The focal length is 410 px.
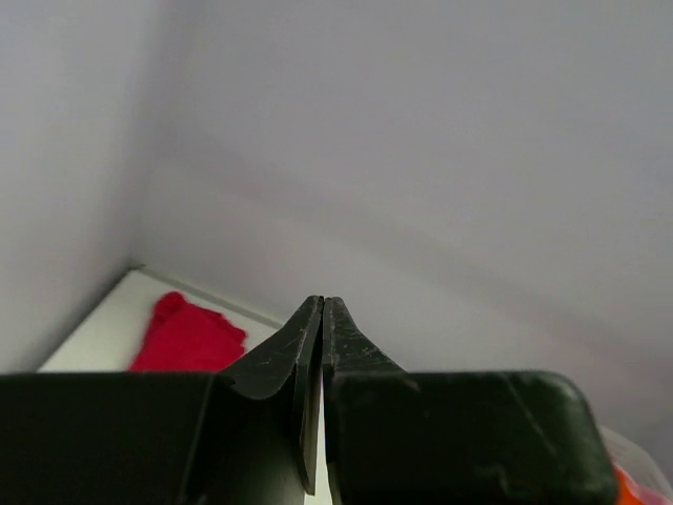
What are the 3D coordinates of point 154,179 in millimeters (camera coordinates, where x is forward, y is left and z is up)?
(706, 320, 136)

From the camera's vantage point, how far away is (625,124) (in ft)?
1.972

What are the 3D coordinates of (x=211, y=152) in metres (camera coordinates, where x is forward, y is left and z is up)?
(0.674, 0.210, 0.175)

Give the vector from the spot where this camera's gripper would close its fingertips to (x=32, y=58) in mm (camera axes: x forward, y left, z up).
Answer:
(167, 233, 171)

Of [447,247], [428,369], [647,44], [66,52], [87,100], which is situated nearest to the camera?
[66,52]

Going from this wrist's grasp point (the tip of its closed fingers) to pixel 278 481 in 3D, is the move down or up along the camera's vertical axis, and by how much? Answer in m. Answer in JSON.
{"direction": "down", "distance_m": 0.018}

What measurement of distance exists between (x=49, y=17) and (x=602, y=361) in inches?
39.94

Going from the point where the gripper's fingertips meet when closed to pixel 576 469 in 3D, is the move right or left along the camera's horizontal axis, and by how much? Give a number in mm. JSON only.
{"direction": "right", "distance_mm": 23}

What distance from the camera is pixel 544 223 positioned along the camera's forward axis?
69.5 cm

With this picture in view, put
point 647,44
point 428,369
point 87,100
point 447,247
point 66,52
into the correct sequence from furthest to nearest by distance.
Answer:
point 428,369 > point 447,247 > point 647,44 > point 87,100 > point 66,52

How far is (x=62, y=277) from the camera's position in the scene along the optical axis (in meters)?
0.537

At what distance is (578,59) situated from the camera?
1.839 feet

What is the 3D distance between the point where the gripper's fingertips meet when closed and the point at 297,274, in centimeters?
64.1

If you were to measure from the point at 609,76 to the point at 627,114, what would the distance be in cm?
6.6

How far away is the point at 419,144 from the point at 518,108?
0.152 metres

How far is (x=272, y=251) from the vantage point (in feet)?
2.509

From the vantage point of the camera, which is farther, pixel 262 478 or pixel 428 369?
pixel 428 369

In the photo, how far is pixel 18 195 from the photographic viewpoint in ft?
1.226

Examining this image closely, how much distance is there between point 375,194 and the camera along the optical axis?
0.691m

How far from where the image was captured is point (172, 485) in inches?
1.12

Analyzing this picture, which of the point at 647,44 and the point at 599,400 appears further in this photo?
the point at 599,400

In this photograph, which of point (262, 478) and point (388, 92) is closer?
point (262, 478)

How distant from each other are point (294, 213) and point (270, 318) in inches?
9.35

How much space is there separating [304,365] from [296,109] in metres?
0.603

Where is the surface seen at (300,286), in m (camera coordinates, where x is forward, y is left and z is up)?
(0.802, 0.076, -0.055)

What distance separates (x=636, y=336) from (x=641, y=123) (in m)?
0.432

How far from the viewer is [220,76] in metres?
0.612
